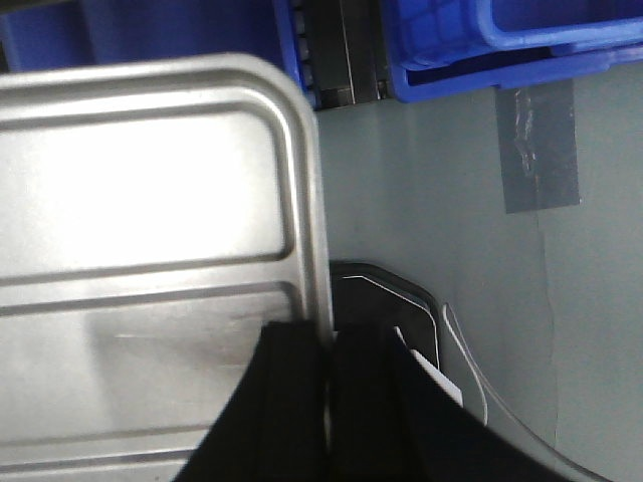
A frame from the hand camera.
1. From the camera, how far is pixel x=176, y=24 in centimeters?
73.9
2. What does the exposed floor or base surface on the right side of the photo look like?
It is a plain, smooth grey surface with a rectangular translucent patch on it.
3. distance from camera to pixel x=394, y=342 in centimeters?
10.9
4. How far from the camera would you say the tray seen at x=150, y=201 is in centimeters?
10.8
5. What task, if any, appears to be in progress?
The gripper appears to be positioned over the edge of a light-coloured, panelled object, but the exact task cannot be determined from this photo.
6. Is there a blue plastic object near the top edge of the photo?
Yes, blue plastic objects are visible near the top edge.
